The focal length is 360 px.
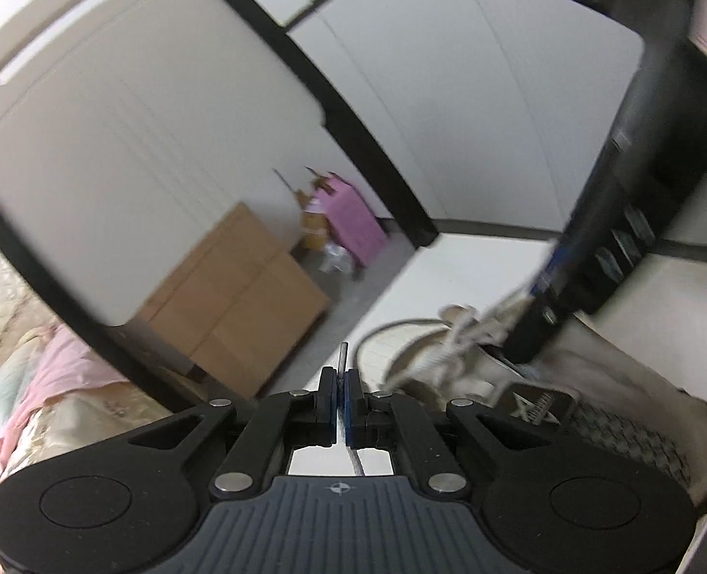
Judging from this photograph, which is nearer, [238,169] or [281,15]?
[238,169]

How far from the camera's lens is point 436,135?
2.461ft

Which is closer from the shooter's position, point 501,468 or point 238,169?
point 501,468

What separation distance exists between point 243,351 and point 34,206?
2.570 ft

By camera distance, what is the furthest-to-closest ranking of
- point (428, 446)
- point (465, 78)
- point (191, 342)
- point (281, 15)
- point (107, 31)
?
1. point (191, 342)
2. point (281, 15)
3. point (465, 78)
4. point (107, 31)
5. point (428, 446)

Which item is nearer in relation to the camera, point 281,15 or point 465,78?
point 465,78

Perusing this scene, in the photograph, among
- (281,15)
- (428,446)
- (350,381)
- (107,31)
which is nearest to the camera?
(428,446)

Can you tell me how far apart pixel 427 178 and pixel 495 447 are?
897 mm

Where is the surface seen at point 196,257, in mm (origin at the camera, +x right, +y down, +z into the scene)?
(-382, -72, 826)

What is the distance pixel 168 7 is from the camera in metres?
0.214

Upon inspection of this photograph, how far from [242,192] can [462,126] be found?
57.2 cm

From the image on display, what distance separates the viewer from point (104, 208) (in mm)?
226

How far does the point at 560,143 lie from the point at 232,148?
0.575 meters

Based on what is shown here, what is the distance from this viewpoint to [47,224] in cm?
20.3

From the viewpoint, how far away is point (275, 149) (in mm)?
285

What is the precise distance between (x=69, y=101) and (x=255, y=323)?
31.43 inches

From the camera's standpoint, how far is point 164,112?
0.236 meters

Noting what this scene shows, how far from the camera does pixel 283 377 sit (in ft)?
3.407

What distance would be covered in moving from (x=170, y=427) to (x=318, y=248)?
109.6 cm

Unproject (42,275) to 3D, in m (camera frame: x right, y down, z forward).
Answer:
(-0.241, -0.010, 0.205)

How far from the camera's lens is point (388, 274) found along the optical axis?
1.122 meters

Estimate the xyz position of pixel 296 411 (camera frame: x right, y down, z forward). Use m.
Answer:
(-0.017, 0.038, 0.105)

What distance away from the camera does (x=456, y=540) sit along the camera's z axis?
0.144 feet
